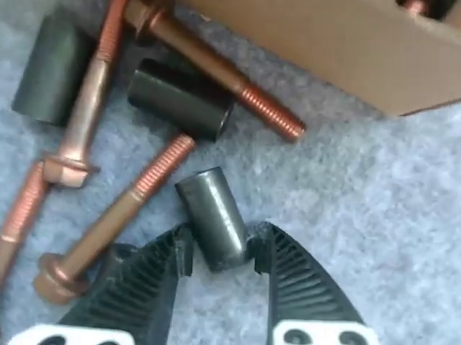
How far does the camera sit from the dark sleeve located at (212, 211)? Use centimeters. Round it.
11 centimeters

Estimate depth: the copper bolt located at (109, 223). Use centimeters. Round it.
11 centimeters

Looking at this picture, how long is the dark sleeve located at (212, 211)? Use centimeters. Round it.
3 centimeters

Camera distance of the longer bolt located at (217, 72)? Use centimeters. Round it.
11 centimeters

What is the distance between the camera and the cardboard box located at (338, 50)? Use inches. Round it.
3 inches

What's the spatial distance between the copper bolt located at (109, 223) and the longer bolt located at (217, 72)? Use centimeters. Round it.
6 centimeters

